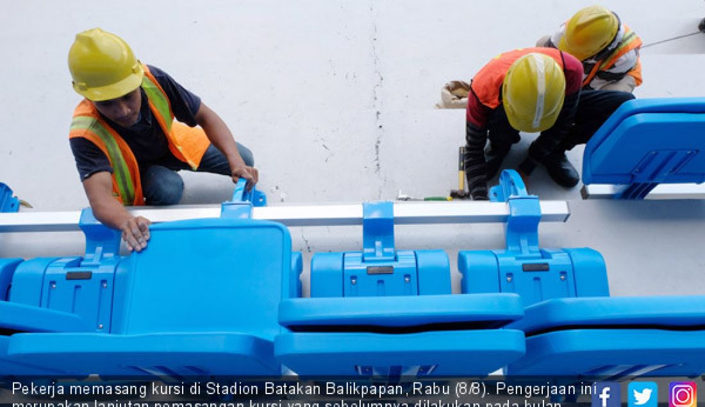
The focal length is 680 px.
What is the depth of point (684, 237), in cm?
207.7
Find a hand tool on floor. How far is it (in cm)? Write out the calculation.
Pixel: (424, 198)
Edges: (397, 196), (452, 199)
Size in the image = sqrt((452 - 397)^2 + (199 - 196)^2) = 55 px
True size ≈ 19.0 cm
Distance = focal length * true size / size in the image = 680 * 19.0 / 55 = 234.9 cm
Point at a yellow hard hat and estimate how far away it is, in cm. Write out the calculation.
Pixel: (534, 92)
Edges: (528, 132), (539, 53)
Size in the image = sqrt((539 - 528)^2 + (132 - 53)^2) = 80 px
True size ≈ 24.1 cm
Distance = focal length * true size / size in the image = 680 * 24.1 / 80 = 204.8 cm
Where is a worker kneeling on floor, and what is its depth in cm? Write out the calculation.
Pixel: (140, 134)
Edges: (77, 34), (182, 194)
Size in the image = sqrt((182 - 77)^2 + (194 - 34)^2) = 191 px
True size ≈ 56.4 cm
Distance = focal length * true size / size in the image = 680 * 56.4 / 191 = 200.8 cm
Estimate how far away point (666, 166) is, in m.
1.980
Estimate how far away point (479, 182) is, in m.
2.354
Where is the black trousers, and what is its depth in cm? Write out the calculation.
Pixel: (577, 131)
Edges: (488, 138), (632, 97)
Size in the image = sqrt((632 - 488)^2 + (138 - 97)^2) = 150 px
True size ≈ 50.4 cm
Distance = focal length * true size / size in the image = 680 * 50.4 / 150 = 228.5 cm
